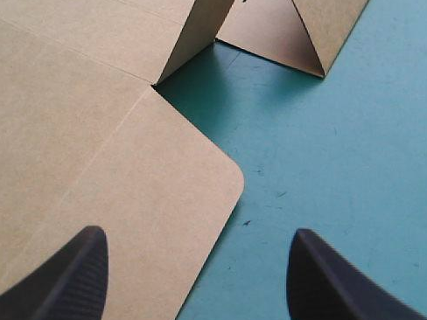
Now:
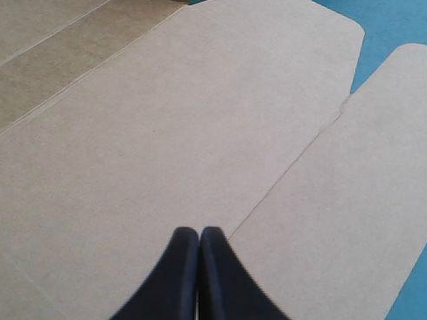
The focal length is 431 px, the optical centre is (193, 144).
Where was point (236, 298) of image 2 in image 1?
on the gripper
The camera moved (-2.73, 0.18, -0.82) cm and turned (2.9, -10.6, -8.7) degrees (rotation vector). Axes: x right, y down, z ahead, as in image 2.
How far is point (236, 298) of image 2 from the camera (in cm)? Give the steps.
Same point in image 1: it moves with the camera, so can't triangulate
Depth by eye ≈ 8.3 cm
